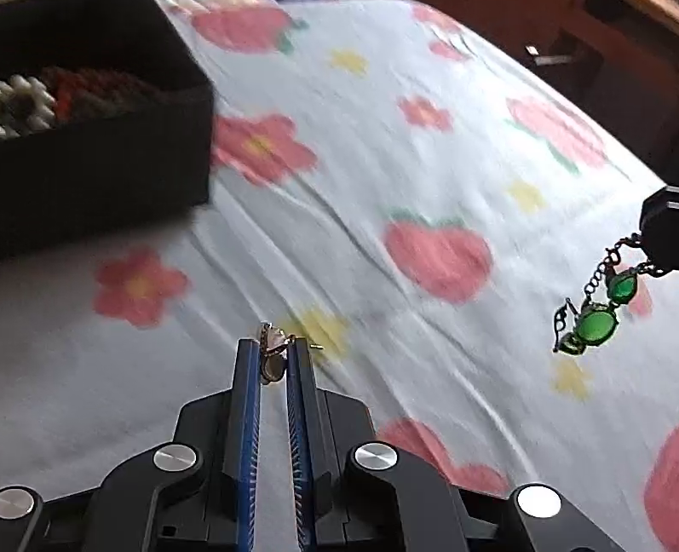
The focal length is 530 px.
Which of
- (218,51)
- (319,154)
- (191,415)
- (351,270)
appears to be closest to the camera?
(191,415)

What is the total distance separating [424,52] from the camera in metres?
0.353

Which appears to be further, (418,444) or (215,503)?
(418,444)

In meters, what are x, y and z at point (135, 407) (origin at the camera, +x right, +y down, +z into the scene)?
(-0.062, 0.042, 0.151)

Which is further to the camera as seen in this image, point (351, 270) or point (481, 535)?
point (351, 270)

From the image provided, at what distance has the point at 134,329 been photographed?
0.552 ft

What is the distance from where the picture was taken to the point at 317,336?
184mm

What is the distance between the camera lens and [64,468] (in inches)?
5.20

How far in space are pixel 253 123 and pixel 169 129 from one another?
9.2cm

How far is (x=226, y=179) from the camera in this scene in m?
0.224

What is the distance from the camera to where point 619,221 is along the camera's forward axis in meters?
0.273

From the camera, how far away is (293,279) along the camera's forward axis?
0.648 ft

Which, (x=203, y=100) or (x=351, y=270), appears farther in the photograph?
(x=351, y=270)

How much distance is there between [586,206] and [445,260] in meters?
0.114

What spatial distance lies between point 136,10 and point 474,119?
20.5 centimetres

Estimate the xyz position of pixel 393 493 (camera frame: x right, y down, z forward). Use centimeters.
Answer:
(0.9, 3.3, 7.5)

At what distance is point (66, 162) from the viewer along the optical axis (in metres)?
0.153

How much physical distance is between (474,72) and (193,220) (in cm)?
24.6

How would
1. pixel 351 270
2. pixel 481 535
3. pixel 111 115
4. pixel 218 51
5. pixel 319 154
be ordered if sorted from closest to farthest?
pixel 481 535
pixel 111 115
pixel 351 270
pixel 319 154
pixel 218 51

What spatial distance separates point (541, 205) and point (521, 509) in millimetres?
220

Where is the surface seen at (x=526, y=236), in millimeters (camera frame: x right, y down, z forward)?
(91, -18, 244)

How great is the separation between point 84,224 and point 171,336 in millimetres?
55

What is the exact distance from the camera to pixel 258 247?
0.668 feet
